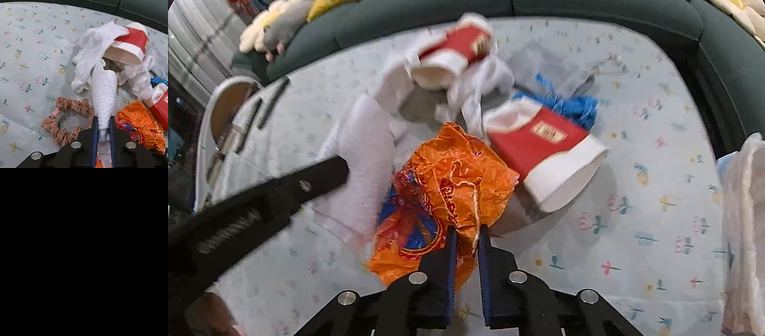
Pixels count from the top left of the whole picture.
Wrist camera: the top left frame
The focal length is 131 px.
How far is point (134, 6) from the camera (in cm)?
60.6
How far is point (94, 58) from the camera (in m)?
0.161
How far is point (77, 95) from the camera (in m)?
0.206
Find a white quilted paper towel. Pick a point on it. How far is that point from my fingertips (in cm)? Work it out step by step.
Where the fingertips would meet: pixel (103, 119), depth ≈ 13.1 cm
White quilted paper towel: pixel (104, 94), depth ≈ 13.0 cm
Forward = object depth - fingertip depth = 13.0 - 13.1 = -0.1 cm
Right of the fingertips ≈ 0.1 cm
Down from the fingertips ≈ -2.6 cm
Distance = √(forward² + right² + down²) = √((-0.1)² + 0.1² + (-2.6)²) = 2.6 cm
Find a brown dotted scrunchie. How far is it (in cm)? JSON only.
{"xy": [66, 120], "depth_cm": 18.4}
